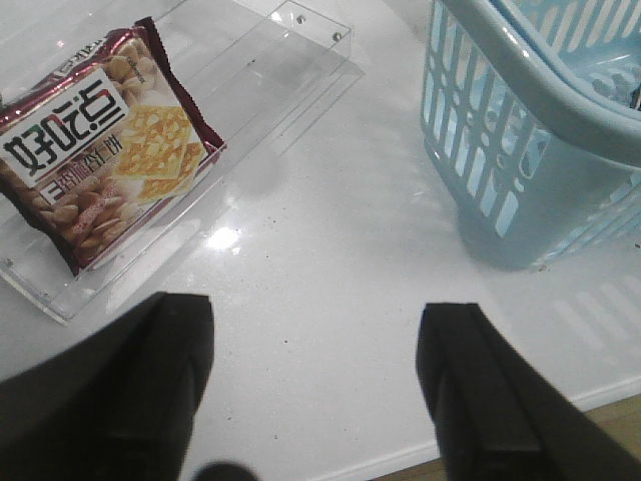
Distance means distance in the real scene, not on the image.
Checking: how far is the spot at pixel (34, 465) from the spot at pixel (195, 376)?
around 3.8 centimeters
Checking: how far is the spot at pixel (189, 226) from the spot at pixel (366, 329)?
around 16.0 centimeters
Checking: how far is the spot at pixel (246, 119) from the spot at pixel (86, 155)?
around 16.4 centimeters
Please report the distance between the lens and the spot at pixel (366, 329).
around 34.5 centimeters
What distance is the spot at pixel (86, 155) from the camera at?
around 31.9 centimeters
